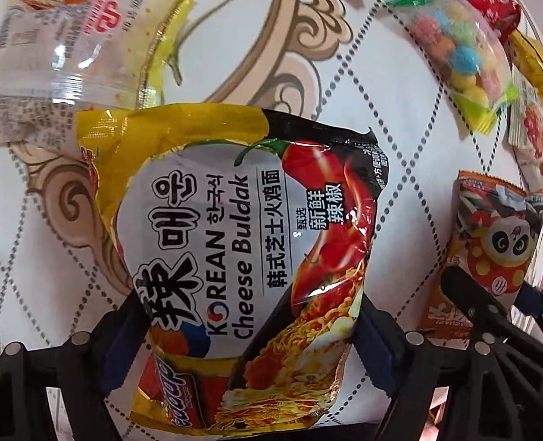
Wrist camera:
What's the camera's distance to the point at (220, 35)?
Looks like 10.2 cm.

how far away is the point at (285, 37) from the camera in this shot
Around 11.0 cm.

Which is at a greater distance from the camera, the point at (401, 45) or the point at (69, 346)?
the point at (401, 45)

